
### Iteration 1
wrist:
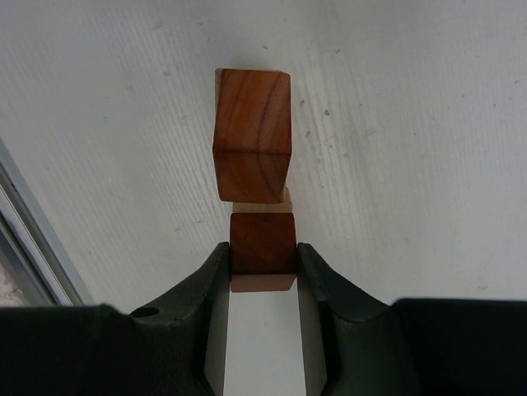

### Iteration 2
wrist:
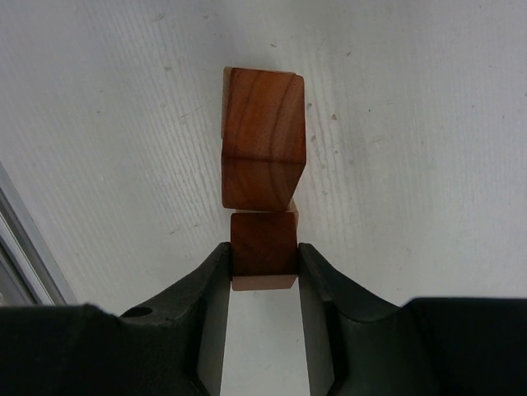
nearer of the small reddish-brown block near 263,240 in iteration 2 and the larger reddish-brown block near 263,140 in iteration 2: the larger reddish-brown block
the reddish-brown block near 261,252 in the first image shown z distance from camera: 151mm
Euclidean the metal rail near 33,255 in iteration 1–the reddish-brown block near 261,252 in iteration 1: 180mm
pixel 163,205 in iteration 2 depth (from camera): 190mm
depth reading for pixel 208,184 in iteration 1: 197mm
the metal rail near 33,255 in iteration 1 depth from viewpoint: 226mm
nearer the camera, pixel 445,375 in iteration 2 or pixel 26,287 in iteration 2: pixel 445,375 in iteration 2
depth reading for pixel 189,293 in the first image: 86mm
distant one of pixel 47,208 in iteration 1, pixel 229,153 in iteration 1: pixel 47,208 in iteration 1
